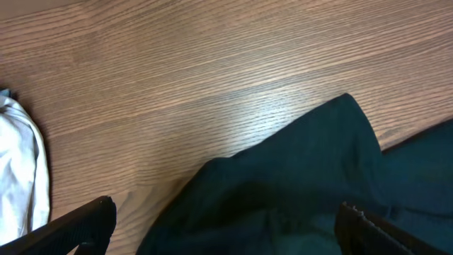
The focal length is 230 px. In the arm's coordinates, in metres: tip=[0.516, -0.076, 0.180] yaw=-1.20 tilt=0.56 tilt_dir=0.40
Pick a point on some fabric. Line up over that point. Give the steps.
Fabric: pixel (255, 205)
Where the gripper would land: (228, 172)
Error right in the image ≈ 0.033 m
Error up in the image ≈ -0.039 m
Image right, in the arm's axes = (cos(yaw), sin(yaw)) = (cos(-1.20), sin(-1.20)) = (0.362, -0.932)
Image up, in the arm's axes = (-sin(yaw), cos(yaw)) = (0.932, 0.362)
Move = error right × image right + error up × image up = 0.033 × (0.362, -0.932) + (-0.039) × (0.932, 0.362) = (-0.024, -0.045) m
Target = tip + move = (0.516, -0.076) + (-0.024, -0.045) = (0.492, -0.121) m
Distance to move = √((-0.024)² + (-0.045)²) = 0.051 m
Lined up before moving (within 0.02 m)? 0.051 ≥ 0.02, so no
